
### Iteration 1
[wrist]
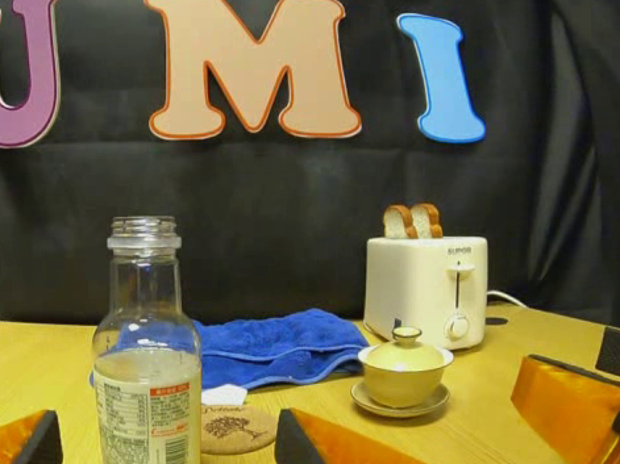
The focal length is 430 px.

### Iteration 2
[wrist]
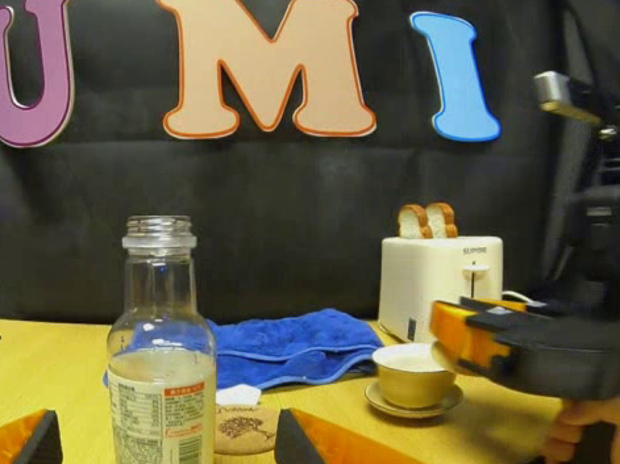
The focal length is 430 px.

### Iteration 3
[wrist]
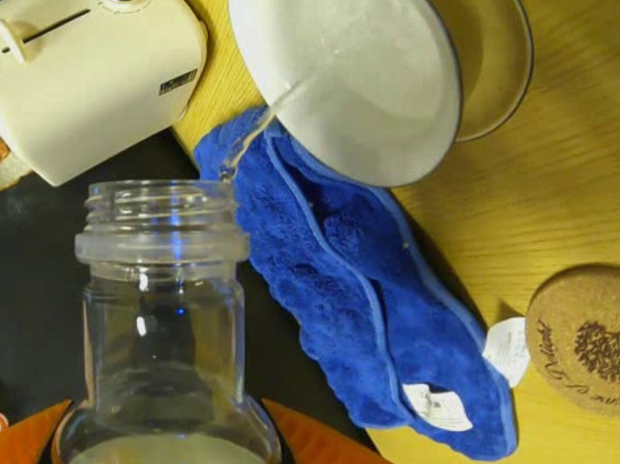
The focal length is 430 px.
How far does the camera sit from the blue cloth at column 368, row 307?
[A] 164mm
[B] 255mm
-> B
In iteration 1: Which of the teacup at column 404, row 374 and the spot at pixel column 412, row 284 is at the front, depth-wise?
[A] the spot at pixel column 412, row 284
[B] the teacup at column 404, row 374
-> B
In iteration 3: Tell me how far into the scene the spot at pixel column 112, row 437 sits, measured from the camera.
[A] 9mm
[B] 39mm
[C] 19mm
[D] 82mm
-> D
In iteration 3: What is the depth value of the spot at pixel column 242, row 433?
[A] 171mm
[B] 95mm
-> B
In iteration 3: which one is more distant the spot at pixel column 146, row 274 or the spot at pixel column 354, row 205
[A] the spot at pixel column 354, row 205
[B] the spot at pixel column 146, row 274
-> A
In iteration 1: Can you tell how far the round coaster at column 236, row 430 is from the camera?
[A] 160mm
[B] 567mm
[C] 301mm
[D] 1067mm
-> C
